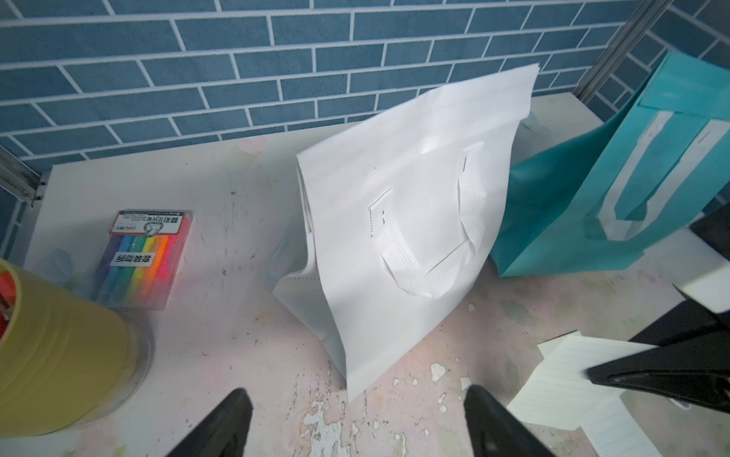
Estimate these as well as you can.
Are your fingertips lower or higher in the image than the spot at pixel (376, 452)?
Higher.
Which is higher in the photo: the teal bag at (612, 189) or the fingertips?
The teal bag at (612, 189).
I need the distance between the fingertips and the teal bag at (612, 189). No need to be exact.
approx 14 inches
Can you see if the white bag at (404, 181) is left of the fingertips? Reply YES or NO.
NO
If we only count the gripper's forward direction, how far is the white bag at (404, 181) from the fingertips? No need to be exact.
Approximately 5 inches.
